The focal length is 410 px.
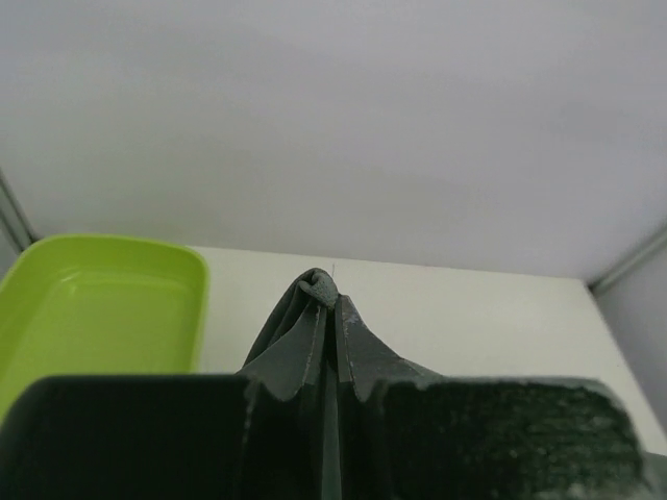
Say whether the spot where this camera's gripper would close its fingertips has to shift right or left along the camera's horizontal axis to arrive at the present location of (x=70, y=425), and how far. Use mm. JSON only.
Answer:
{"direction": "left", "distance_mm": 19}

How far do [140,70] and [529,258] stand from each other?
810 millimetres

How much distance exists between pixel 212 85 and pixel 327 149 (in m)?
0.19

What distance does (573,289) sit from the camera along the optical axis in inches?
37.20

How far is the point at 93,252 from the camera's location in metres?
0.68

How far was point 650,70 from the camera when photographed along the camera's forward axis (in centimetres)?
55.7

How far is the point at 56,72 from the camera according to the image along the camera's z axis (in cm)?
50.4

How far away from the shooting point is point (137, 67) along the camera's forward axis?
50.5cm

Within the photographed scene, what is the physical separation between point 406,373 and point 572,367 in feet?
2.88

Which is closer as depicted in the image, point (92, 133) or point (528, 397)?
point (528, 397)

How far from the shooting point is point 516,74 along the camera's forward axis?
550 mm

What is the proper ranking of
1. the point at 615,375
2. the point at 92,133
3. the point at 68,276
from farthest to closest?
1. the point at 615,375
2. the point at 68,276
3. the point at 92,133

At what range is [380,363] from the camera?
0.280 feet

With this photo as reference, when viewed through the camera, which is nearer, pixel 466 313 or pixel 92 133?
pixel 92 133

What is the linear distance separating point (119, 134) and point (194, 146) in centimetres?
10.2

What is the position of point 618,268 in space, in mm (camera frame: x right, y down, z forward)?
(658, 22, 927)

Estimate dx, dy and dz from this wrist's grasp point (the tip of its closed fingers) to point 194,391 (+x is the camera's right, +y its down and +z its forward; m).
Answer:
(-0.010, -0.006, -0.116)

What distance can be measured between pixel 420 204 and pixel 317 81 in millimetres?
298

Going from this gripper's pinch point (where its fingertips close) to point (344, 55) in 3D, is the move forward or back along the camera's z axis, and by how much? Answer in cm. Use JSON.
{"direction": "forward", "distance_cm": 36.4}

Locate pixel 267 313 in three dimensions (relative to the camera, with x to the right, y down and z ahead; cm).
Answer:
(-11.4, 9.7, 72.6)

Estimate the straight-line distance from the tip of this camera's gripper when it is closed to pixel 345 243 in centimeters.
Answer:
66.0

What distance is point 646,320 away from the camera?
0.87 m

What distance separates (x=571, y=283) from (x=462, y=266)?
0.945 ft

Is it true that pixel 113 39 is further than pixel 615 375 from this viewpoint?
No

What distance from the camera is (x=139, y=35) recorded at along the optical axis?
0.48 metres

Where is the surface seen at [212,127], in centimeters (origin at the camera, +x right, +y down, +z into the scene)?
(-17.0, -18.6, 58.3)

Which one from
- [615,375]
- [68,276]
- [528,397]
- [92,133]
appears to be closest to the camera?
[528,397]
